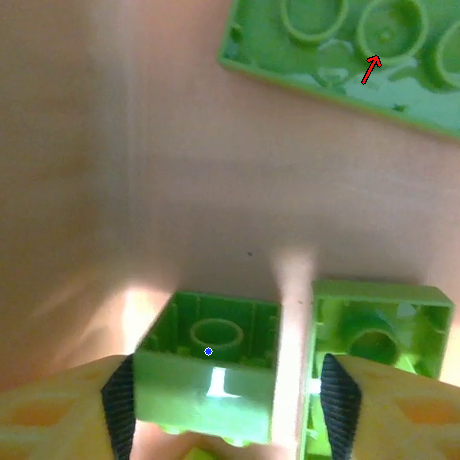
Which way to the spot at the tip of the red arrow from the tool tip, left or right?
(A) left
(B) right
B
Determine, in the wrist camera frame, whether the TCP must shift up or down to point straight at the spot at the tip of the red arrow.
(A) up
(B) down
A
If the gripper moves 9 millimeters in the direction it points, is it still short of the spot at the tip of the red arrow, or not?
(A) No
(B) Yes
B
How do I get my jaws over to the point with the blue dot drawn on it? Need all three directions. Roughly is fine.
5 millimeters left, then 8 millimeters up, then 1 millimeter back
